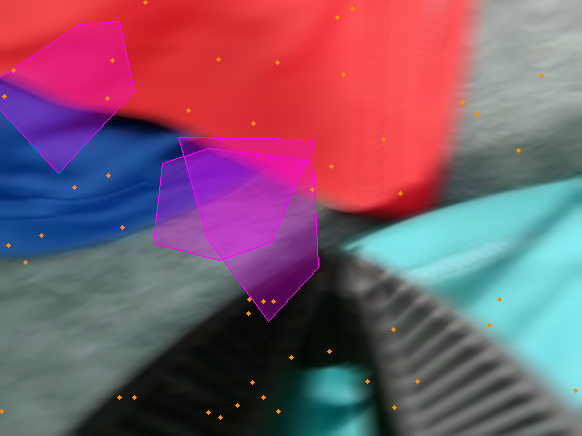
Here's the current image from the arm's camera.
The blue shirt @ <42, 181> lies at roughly 7.8 inches from the camera.
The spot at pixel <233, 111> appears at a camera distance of 7.8 inches.
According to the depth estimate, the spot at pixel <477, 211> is 7.3 inches from the camera.
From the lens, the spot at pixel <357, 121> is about 7.9 inches away.
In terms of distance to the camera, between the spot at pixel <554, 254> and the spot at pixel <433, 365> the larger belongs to the spot at pixel <554, 254>.
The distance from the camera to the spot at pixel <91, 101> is 7.8 inches.
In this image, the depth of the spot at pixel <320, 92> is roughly 7.8 inches.
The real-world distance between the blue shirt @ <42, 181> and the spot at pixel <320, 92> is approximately 2.9 inches.
